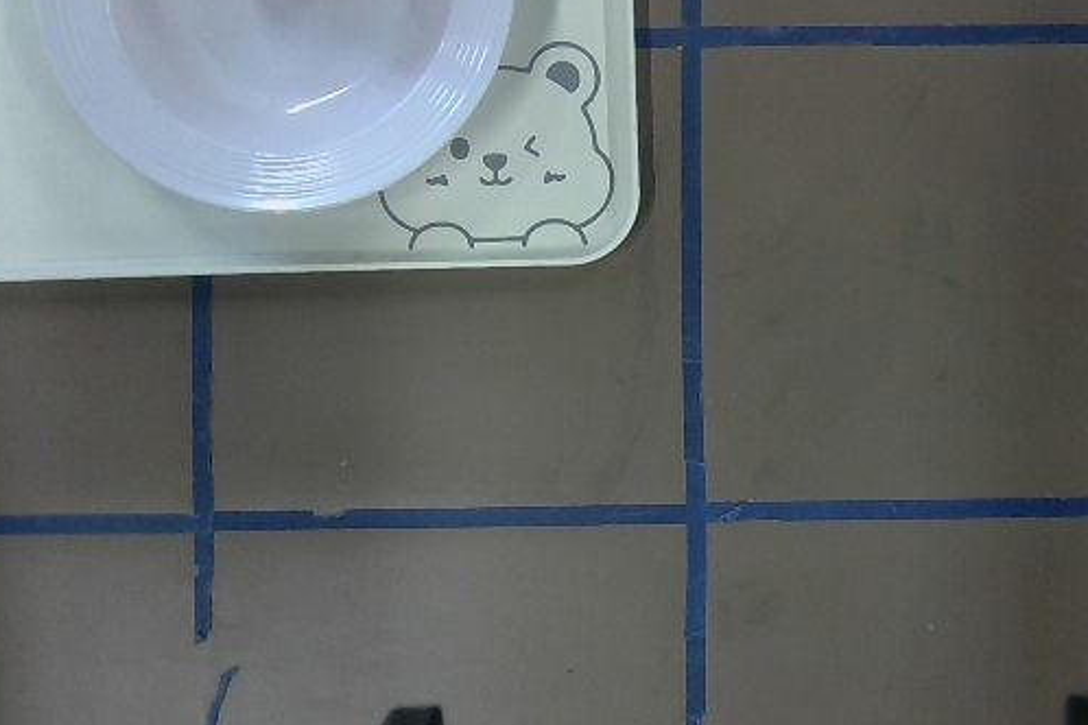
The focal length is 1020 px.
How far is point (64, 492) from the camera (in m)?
0.50
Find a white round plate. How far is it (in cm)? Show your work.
Location: (258, 86)
Endpoints: (42, 21), (507, 21)
Apparent size = 507 − 42 = 465 px
Physical size ≈ 22.6 cm
Depth = focal length × physical size / apparent size = 1020 × 22.6 / 465 = 49.6 cm
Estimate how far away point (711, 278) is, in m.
0.51
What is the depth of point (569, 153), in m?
0.51
